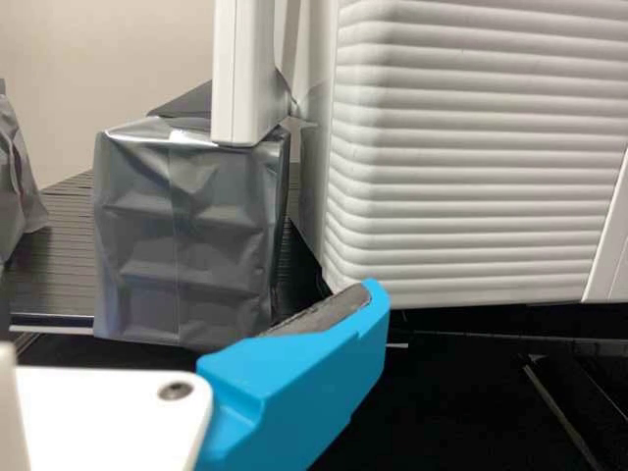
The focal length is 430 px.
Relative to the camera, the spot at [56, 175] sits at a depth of 32 inches.
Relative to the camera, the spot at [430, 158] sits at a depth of 7 inches.
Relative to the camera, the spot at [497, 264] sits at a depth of 8 inches.
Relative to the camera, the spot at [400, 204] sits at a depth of 7 inches.
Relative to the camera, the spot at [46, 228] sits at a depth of 16 inches.
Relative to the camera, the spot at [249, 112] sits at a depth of 7 inches.
